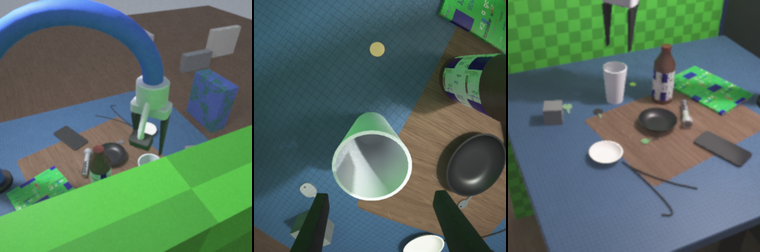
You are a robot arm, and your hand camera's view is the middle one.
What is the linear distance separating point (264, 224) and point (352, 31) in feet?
1.29

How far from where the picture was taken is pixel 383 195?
0.18m

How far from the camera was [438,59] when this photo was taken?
0.834 feet

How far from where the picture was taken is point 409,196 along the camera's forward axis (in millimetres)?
314

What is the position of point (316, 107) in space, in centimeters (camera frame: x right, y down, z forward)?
(-8.7, -2.6, 26.5)

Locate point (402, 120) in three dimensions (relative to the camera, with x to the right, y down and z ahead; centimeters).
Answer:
(3.1, -0.7, 27.7)

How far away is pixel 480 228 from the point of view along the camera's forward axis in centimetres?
35.5

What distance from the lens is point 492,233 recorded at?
363 millimetres

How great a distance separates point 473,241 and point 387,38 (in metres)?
0.24

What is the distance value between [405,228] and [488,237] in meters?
0.22

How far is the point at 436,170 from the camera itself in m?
0.30

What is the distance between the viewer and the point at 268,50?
0.24 metres

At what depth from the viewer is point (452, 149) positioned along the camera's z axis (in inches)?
11.56

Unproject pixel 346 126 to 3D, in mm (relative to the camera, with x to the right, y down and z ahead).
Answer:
(-47, 0, 275)

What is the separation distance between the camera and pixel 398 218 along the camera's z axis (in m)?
0.33
